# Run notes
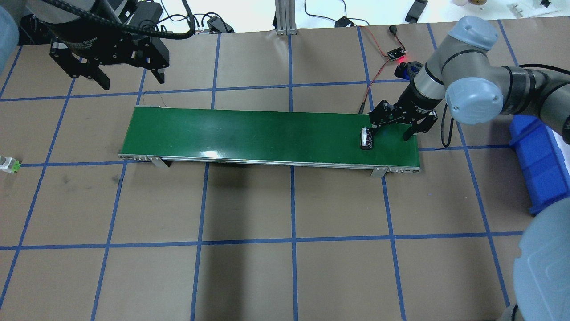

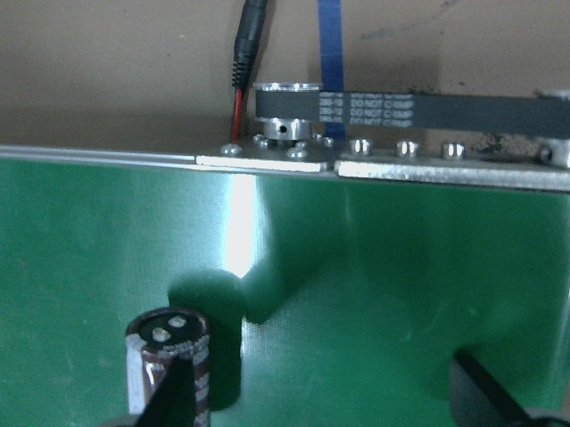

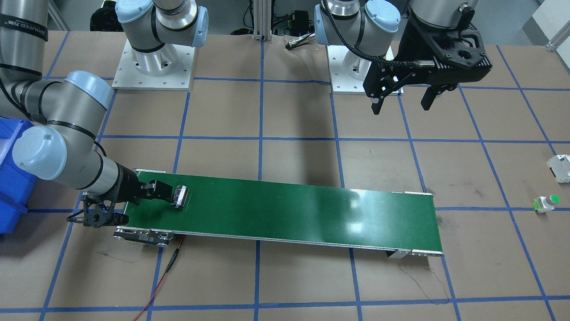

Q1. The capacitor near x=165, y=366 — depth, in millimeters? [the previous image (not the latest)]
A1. 138 mm.

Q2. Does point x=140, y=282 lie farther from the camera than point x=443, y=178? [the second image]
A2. Yes.

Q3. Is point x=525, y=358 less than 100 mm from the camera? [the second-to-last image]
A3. No.

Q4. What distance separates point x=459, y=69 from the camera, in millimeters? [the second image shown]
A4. 173 mm.

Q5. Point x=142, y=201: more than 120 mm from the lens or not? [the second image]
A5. Yes.

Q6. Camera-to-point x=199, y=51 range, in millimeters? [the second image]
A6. 203 mm.

